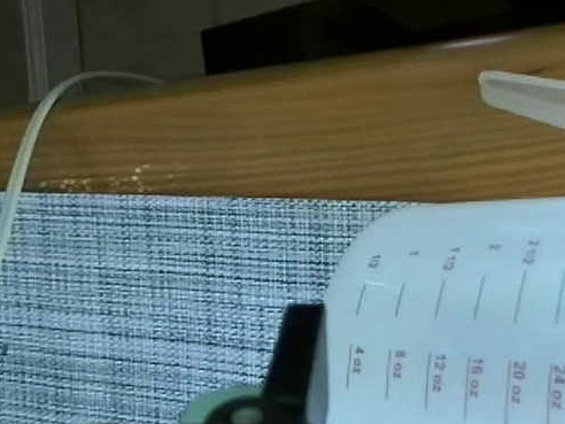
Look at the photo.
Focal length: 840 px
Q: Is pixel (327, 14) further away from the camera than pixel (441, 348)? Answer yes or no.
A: Yes
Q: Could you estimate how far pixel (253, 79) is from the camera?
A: Approximately 36 cm
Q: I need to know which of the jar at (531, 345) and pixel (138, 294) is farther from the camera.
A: Pixel (138, 294)
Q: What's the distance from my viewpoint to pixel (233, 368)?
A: Approximately 37 cm
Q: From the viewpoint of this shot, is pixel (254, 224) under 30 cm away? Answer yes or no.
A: No
